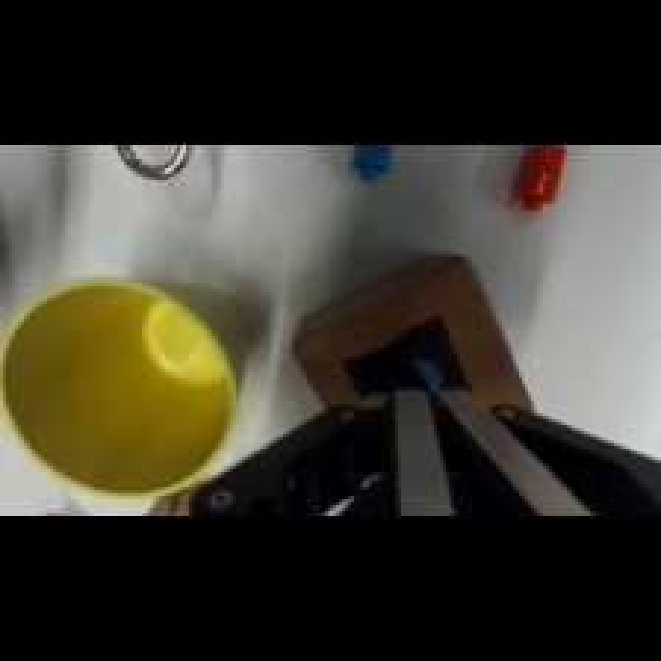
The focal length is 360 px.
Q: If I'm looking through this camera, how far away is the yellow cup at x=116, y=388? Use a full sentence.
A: The yellow cup at x=116, y=388 has a depth from the camera of 171mm.
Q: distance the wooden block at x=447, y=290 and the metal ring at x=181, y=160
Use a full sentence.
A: From the wooden block at x=447, y=290 to the metal ring at x=181, y=160 it is 121mm.
